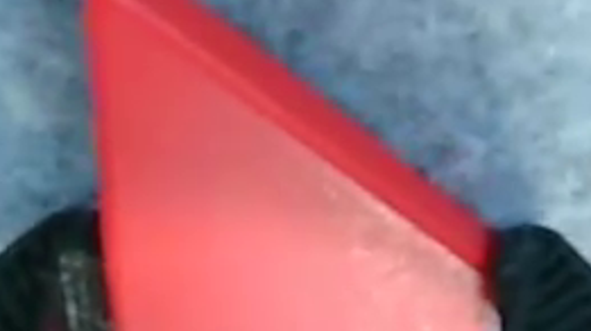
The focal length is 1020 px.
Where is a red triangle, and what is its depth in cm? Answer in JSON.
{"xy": [288, 273], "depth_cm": 10.9}
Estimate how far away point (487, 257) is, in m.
0.113
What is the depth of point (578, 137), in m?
0.112
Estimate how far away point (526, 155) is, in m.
0.114
